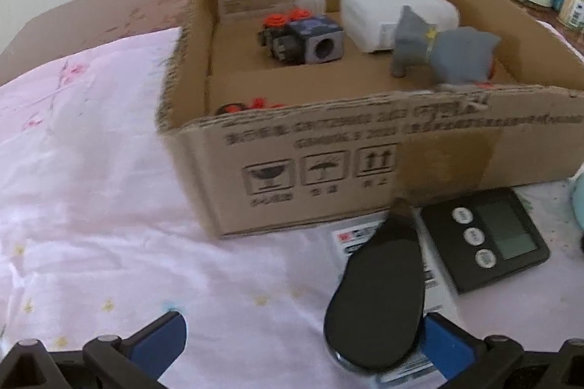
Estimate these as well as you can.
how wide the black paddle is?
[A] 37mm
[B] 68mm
A

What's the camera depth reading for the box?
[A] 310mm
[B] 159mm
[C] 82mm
B

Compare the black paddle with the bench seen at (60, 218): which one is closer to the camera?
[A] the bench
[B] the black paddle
B

